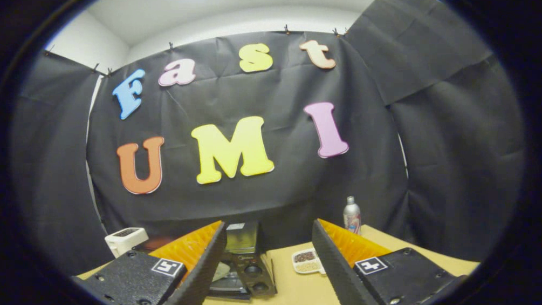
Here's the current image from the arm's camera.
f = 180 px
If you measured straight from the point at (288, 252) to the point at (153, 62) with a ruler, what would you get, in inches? 55.6 in
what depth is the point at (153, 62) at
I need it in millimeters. 801 mm
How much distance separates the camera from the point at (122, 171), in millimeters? 681 mm
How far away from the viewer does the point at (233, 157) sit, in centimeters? 76.7 cm
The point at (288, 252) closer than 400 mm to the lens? no
